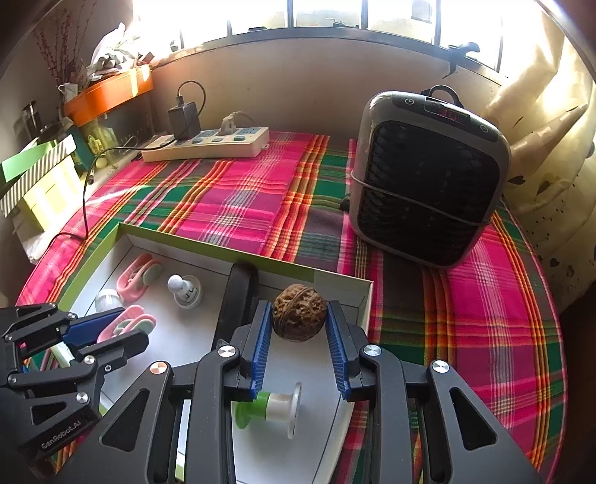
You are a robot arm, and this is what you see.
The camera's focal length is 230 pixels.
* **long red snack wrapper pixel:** no long red snack wrapper in this image
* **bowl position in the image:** can't see any bowl
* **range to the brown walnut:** 4 inches
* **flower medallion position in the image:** not visible
